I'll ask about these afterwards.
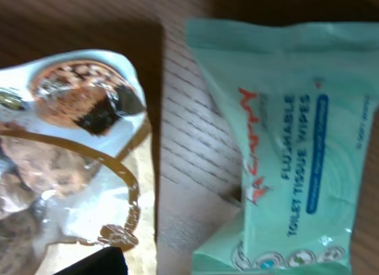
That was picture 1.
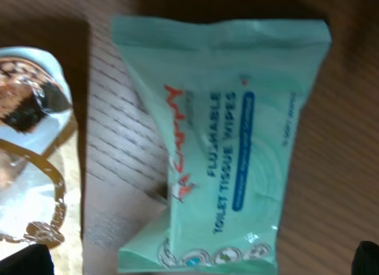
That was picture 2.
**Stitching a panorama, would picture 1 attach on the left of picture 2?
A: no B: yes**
B

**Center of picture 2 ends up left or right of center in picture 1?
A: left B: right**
B

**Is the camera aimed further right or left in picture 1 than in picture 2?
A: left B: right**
A

